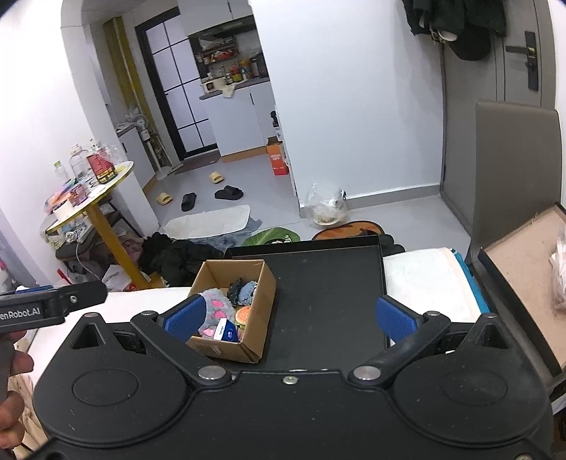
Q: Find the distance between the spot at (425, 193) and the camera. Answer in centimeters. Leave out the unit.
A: 148.5
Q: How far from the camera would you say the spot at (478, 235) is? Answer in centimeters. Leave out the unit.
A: 54.1
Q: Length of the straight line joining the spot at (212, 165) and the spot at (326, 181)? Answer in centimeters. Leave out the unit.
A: 161.2
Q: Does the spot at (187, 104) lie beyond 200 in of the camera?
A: nope
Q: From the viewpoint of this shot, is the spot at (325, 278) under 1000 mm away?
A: yep
